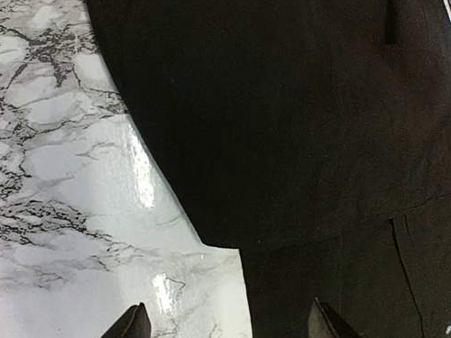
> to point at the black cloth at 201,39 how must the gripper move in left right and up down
1.4 cm to the left; 8.4 cm up
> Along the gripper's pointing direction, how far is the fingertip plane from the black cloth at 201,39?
around 9.0 cm
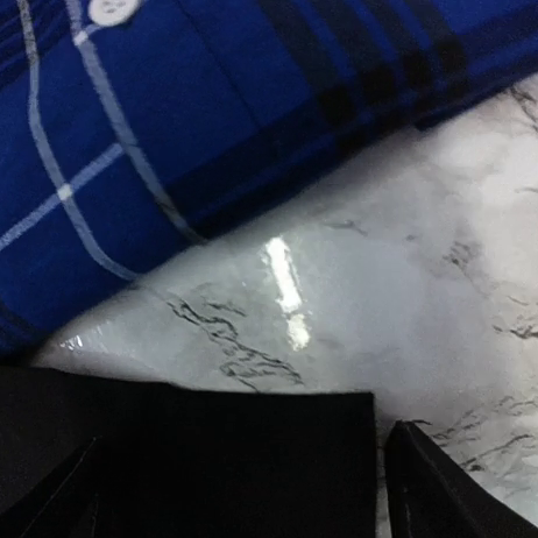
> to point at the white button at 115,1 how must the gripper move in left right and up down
3.1 cm to the left; 10.7 cm up
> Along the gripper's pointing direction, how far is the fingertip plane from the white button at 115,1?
around 3.6 cm
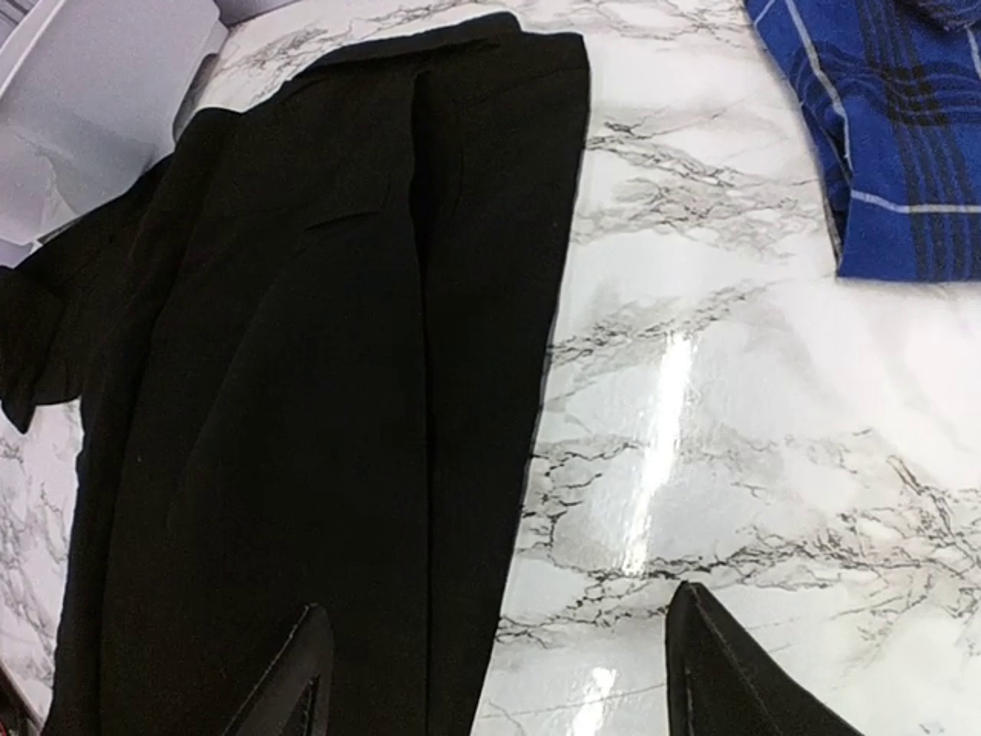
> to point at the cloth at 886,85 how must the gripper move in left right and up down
17.6 cm to the right; 12.7 cm up
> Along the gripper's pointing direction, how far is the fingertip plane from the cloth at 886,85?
around 13.2 cm
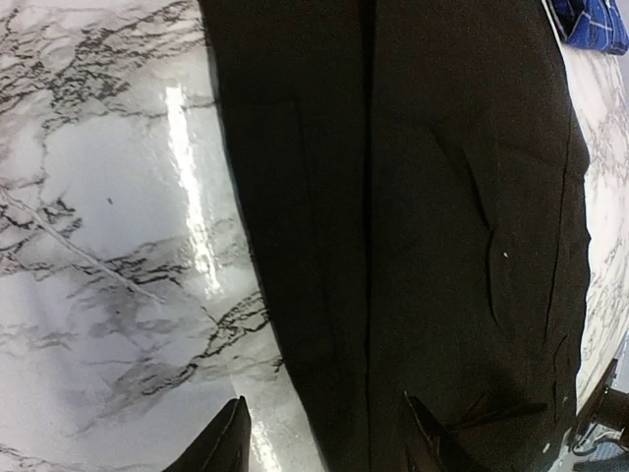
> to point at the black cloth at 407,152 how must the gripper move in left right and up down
3.1 cm to the right; 6.8 cm up
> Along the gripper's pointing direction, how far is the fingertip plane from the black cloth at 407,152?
around 5.8 cm
